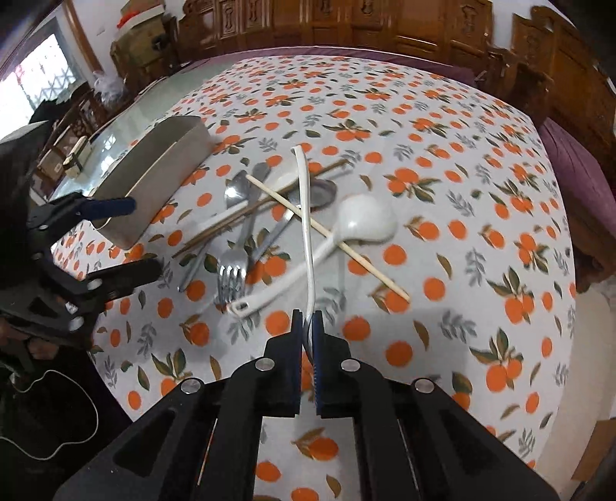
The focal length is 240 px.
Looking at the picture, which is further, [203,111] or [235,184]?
[203,111]

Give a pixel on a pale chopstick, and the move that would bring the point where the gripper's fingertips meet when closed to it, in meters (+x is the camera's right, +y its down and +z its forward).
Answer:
(326, 232), offset (0.017, -0.062, 0.083)

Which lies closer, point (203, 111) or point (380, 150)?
point (380, 150)

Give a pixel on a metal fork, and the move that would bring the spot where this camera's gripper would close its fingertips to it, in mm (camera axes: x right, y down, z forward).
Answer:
(230,269), offset (-69, -28, 75)

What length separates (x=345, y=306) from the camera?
0.601ft

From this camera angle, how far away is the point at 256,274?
207 millimetres

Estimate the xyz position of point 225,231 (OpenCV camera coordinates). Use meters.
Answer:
(-0.084, -0.029, 0.233)

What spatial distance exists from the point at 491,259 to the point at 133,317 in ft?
1.228

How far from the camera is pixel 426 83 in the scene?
345 millimetres

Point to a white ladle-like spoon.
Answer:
(366, 221)

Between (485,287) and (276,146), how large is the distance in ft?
0.947

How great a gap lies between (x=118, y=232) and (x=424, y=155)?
1.275ft

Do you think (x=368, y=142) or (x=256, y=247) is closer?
(x=256, y=247)

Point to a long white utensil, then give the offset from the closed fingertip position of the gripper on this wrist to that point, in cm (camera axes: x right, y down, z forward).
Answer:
(305, 215), offset (-0.1, -6.1, 0.0)

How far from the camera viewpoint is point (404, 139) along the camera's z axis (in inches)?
10.36

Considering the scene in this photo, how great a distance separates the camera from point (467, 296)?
17.0cm

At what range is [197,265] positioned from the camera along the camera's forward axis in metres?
0.220

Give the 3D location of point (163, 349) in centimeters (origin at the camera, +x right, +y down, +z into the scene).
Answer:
(-13.6, 8.5, 18.5)

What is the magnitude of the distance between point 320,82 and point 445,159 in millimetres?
298

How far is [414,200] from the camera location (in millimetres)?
218

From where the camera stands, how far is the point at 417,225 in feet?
0.675

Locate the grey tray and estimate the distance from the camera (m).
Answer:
(153,180), 0.239 m
